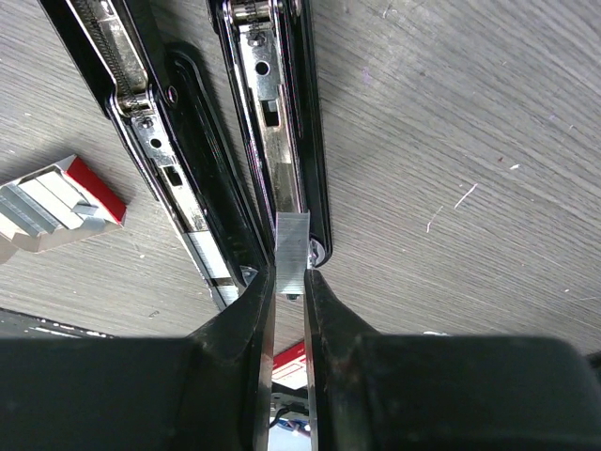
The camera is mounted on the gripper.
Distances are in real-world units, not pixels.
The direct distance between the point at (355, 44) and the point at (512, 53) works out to 57 mm.
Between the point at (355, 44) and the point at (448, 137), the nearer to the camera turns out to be the point at (355, 44).
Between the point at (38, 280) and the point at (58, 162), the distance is 123 mm.
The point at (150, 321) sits 294 mm from the camera.
